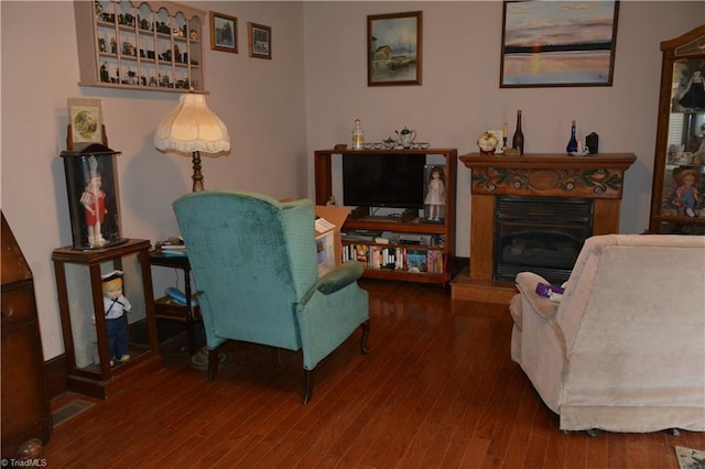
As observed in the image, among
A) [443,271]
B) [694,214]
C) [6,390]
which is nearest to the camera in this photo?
[6,390]

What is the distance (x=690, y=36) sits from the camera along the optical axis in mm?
3912

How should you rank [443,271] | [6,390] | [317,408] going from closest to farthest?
[6,390], [317,408], [443,271]

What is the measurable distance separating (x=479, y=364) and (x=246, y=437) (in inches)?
58.4

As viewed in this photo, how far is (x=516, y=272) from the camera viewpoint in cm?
474

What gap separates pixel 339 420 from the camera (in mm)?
2854

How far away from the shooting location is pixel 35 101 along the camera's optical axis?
2.98 meters

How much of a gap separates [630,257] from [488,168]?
243cm

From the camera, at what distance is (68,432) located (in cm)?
276

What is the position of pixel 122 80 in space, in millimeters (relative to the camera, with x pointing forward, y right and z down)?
(3457, -1360, -910)

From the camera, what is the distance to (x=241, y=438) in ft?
8.82

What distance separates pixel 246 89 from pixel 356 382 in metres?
2.64

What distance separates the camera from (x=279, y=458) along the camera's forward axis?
2527 millimetres

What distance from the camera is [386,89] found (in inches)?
213

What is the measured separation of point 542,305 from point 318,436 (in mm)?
1246

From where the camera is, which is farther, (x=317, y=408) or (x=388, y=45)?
(x=388, y=45)

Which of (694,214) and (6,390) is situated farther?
(694,214)

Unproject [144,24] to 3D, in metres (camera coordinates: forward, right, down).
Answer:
(3.59, -1.28, -1.29)

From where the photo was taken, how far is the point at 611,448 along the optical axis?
2566mm

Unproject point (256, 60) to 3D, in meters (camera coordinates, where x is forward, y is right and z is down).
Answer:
(4.85, -0.80, -1.45)

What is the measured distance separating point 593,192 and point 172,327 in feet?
10.5

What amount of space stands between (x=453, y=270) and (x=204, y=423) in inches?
118

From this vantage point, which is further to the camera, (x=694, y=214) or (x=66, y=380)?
(x=694, y=214)
